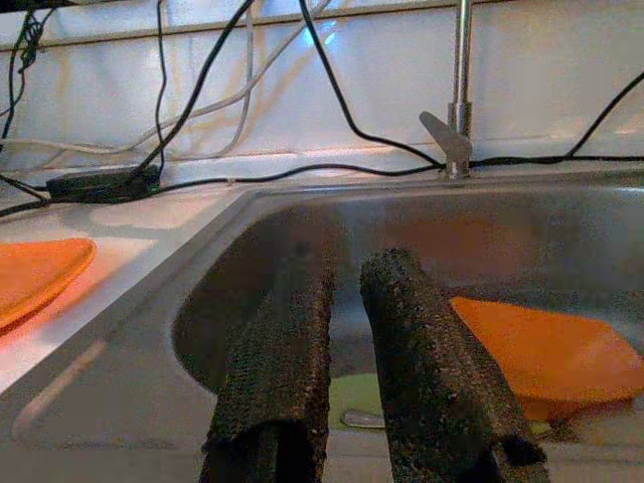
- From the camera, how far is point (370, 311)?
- That's 9.6cm.
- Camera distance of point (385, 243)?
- Depth: 47.0cm.
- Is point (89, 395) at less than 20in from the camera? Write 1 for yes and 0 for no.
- 1
